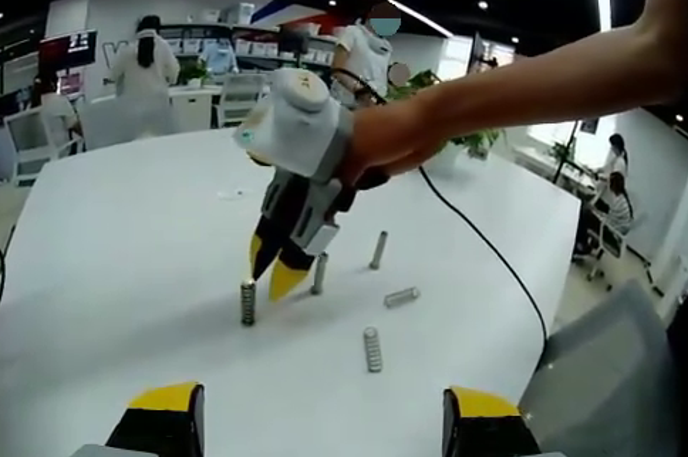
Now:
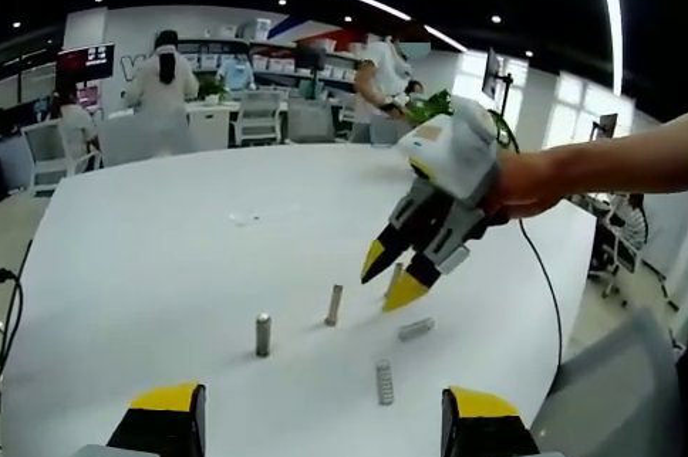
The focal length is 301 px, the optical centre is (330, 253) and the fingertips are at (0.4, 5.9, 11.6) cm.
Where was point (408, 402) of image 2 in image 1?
[397, 369]
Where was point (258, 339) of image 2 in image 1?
[243, 307]
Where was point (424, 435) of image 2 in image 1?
[416, 410]
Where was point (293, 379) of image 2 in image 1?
[281, 349]
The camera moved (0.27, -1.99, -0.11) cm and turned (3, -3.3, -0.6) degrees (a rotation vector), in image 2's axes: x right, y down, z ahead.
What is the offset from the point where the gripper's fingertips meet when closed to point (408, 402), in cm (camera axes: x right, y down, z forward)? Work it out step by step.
In image 1: (397, 369)
Lens distortion: too large to triangulate
Depth by eye ≈ 28.3 cm
Right of the camera ≈ 8.3 cm
Down from the camera ≈ 15.8 cm
From the fingertips = (right, down, depth) - fingertips = (8.3, 15.8, 28.3) - (0.4, 5.9, 11.6) = (7.9, 9.9, 16.7) cm
Between the fingers? no
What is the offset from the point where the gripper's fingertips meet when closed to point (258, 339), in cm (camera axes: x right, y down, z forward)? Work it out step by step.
In image 1: (243, 307)
Lens distortion: too large to triangulate
Depth by eye ≈ 30.1 cm
Right of the camera ≈ -7.6 cm
Down from the camera ≈ 9.1 cm
From the fingertips = (right, down, depth) - fingertips = (-7.6, 9.1, 30.1) - (0.4, 5.9, 11.6) = (-8.0, 3.2, 18.5) cm
Between the fingers? no
